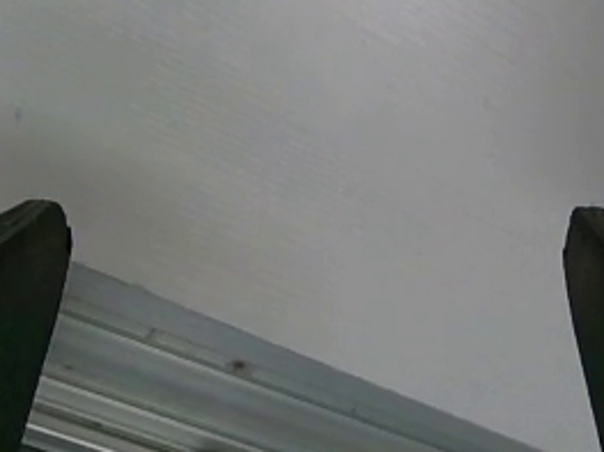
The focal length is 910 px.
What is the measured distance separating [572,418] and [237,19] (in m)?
0.247

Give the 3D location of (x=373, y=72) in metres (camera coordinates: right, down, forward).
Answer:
(0.029, -0.061, 0.355)

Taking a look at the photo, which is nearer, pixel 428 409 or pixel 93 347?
pixel 93 347

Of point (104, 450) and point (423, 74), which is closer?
point (423, 74)

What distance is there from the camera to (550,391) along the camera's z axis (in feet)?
1.395

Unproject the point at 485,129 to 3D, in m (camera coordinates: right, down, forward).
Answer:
(0.077, -0.040, 0.372)

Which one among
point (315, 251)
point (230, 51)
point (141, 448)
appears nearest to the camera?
point (230, 51)

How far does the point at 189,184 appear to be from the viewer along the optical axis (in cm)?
36.0

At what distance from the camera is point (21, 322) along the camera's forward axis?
137 millimetres

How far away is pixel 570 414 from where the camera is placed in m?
0.432

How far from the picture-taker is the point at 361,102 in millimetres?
359

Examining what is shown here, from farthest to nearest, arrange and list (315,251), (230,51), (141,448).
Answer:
(141,448) > (315,251) > (230,51)

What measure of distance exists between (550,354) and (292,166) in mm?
153

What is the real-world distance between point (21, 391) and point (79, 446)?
0.911ft

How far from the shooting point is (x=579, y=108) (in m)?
0.375

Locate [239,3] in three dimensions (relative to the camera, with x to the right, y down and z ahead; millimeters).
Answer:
(-23, -84, 337)

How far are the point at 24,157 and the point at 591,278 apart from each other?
0.854 ft

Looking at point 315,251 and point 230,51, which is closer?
point 230,51

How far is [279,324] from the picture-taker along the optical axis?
0.389m

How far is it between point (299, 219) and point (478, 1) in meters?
0.114

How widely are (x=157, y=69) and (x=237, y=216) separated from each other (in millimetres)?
68

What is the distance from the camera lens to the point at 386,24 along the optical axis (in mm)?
349

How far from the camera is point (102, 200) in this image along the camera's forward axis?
1.172 ft
